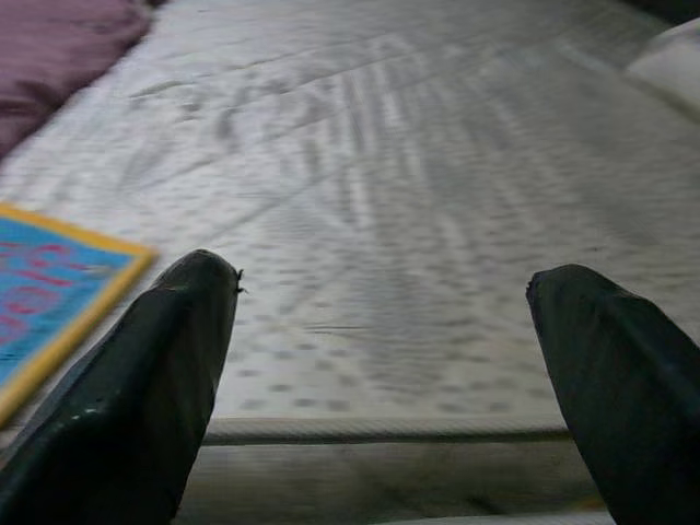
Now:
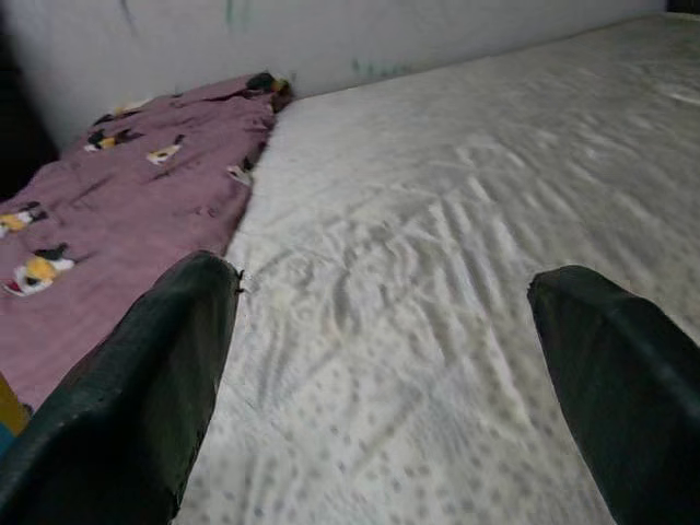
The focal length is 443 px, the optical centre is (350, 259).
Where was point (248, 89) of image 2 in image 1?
out of view
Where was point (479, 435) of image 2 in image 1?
[324, 231]
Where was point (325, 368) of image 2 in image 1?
[195, 171]
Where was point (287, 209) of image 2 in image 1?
[186, 49]
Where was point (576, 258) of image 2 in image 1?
[445, 134]
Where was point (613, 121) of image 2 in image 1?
[509, 52]
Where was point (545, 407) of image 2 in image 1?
[385, 221]
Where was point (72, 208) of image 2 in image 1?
out of view
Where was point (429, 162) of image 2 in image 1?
[341, 43]
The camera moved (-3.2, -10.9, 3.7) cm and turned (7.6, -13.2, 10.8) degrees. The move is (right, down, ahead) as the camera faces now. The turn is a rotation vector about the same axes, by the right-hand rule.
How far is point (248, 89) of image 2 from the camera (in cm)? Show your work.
Same point in image 1: out of view, so can't triangulate
Estimated depth ≈ 122.4 cm
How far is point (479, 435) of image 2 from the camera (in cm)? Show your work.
Same point in image 1: (324, 231)
Lens distortion: small
With the camera's turn undone = (324, 231) rotated by (-7.6, 13.2, -10.8) degrees = (427, 285)
Parallax in y = 285 − 435 = -150 px
Pixels from centre = 285 − 259 = 26 px
Depth = (focal length × move down − pixels from centre × move ahead) ÷ parallax = (443 × (-10.9) − 26 × 3.7) ÷ (-150) = (-4828.7 − 96.2) ÷ (-150) = -4924.9 ÷ (-150) = 32.8 cm
